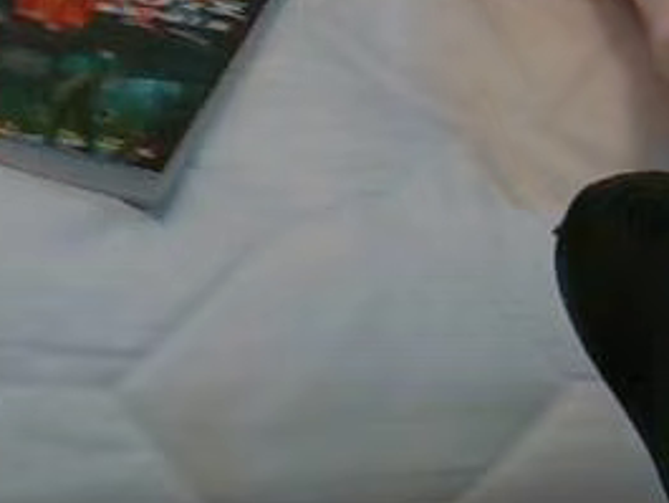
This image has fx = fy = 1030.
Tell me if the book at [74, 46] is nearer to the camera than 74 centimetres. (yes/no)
Yes
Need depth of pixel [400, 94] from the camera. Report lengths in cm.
44.3 centimetres
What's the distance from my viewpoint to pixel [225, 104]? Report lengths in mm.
417 millimetres
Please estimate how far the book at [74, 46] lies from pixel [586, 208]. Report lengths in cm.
34.9 centimetres
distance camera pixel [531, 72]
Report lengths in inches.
18.5 inches
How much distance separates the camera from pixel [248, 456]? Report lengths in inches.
13.2 inches
